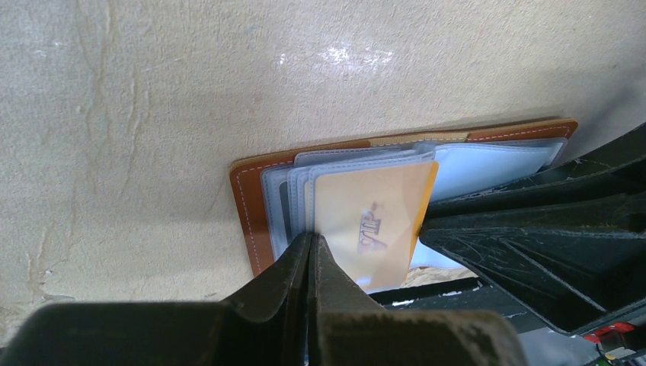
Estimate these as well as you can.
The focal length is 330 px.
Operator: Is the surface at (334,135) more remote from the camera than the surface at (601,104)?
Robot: no
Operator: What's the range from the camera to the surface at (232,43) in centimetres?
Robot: 10 cm
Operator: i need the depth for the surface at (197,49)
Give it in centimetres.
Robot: 10 cm
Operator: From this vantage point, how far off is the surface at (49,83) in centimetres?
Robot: 9 cm
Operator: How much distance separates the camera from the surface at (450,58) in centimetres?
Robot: 12 cm
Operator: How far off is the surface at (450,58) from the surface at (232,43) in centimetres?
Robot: 8 cm
